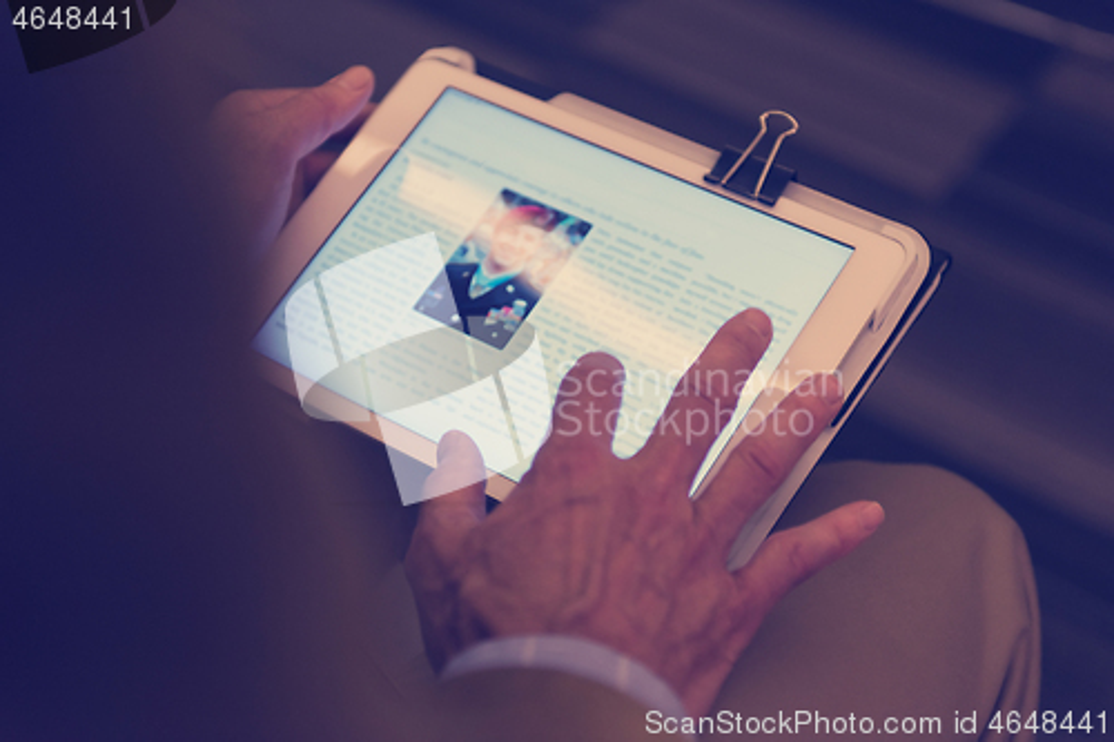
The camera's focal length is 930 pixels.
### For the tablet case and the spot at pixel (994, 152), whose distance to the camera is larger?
The spot at pixel (994, 152), I'd say.

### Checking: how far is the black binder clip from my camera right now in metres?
About 0.337 metres from the camera.

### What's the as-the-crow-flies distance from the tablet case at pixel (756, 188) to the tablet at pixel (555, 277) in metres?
Roughly 0.078 metres in a straight line.

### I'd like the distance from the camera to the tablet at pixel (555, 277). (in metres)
It's roughly 0.330 metres from the lens.

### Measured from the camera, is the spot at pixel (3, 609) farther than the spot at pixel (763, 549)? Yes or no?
No.

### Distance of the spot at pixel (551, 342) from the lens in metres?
About 0.323 metres from the camera.

